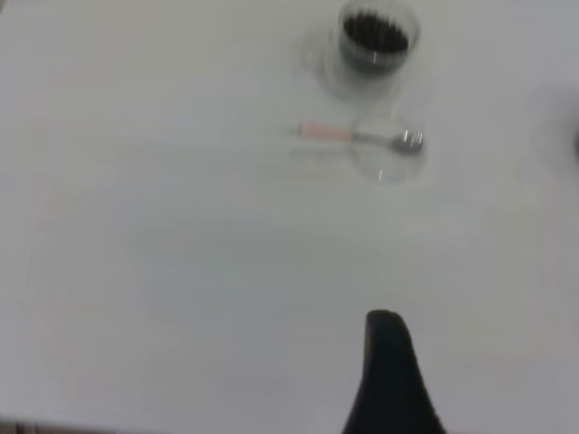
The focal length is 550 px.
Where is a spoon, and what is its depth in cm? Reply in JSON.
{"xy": [409, 142], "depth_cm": 60.9}
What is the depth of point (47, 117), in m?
0.564
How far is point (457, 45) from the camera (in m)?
0.687
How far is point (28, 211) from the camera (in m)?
0.517
